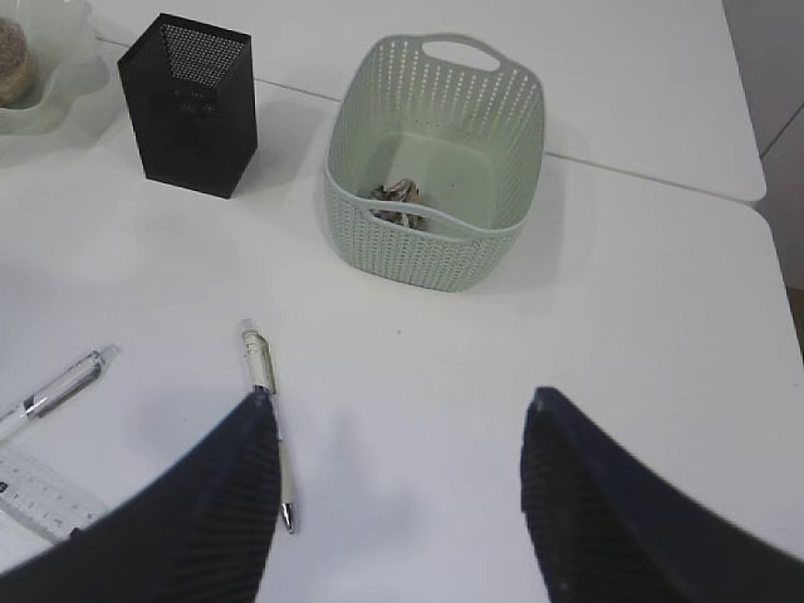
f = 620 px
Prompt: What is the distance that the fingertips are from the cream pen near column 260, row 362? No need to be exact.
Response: 31 cm

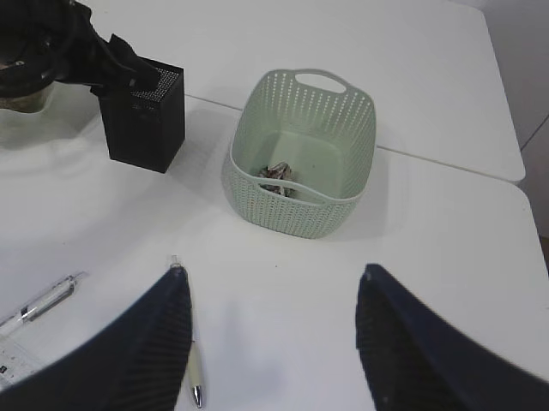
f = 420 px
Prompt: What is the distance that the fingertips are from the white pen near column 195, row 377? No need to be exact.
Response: 29 cm

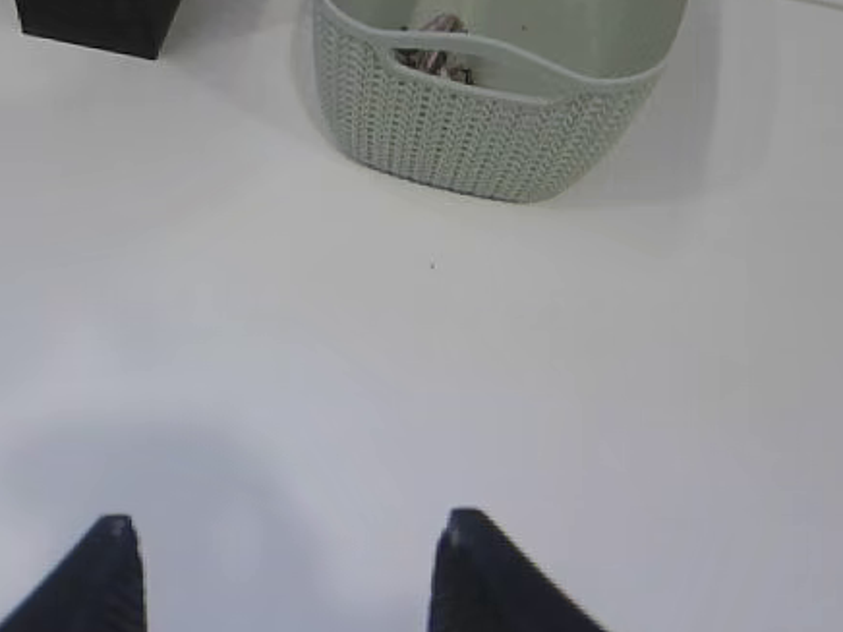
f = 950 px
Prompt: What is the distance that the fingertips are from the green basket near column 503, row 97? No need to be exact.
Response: 29 cm

